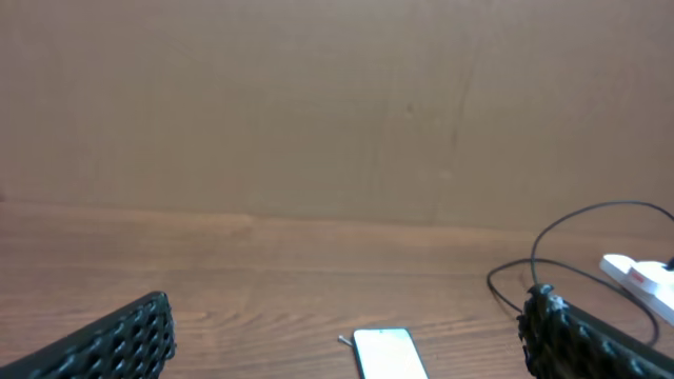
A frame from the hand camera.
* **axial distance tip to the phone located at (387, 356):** 20.3 cm
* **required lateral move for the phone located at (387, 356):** right
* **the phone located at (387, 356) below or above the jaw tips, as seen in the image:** below
